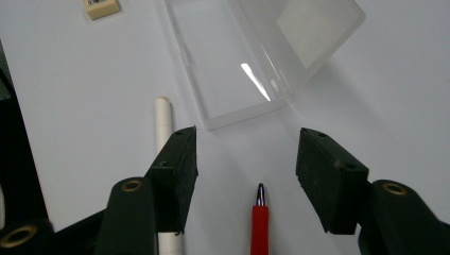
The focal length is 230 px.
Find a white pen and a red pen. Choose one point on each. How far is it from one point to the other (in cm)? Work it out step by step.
White pen: pixel (163, 128), depth ≈ 18.6 cm
Red pen: pixel (259, 223), depth ≈ 15.6 cm
Offset in the image plane ≈ 9.7 cm
Depth offset = 18.6 - 15.6 = 3.0 cm
Total distance = √(offset in the image plane² + depth offset²) = √(9.7² + 3.0²) = 10.2 cm
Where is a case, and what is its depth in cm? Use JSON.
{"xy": [249, 64], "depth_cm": 22.1}
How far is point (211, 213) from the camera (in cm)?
16.6
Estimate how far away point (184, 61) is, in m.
0.224
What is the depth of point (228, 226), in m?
0.162
